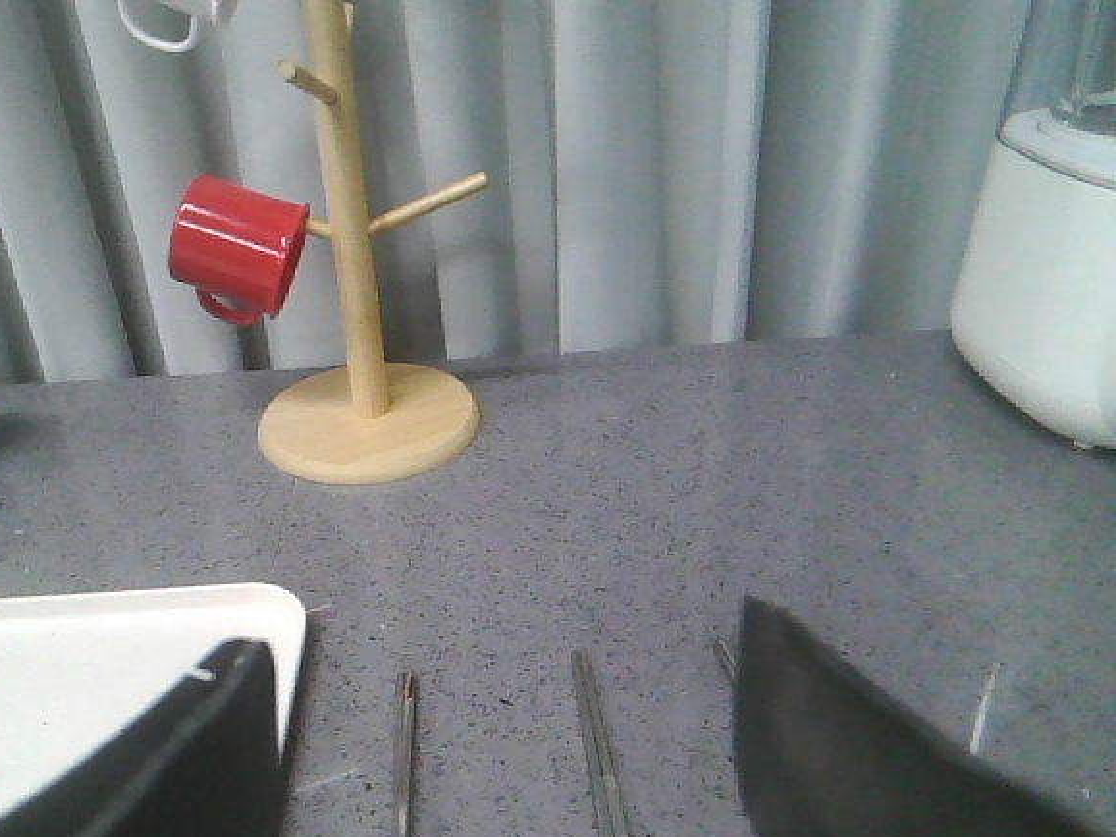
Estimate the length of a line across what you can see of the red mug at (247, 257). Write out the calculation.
Physical size: about 7.1 cm
Edges: (170, 233), (291, 271)
Size in pixels = sqrt((291 - 170)^2 + (271 - 233)^2) = 127 px
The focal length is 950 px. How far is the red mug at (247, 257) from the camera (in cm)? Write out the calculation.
Depth = focal length * physical size / size in pixels = 950 * 7.1 / 127 = 53.1 cm
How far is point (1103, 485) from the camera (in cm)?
55.4
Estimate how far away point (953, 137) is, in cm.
68.1
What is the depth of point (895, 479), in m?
0.570
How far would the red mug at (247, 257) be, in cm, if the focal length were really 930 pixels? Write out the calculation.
Depth = focal length * physical size / size in pixels = 930 * 7.1 / 127 = 52.0 cm
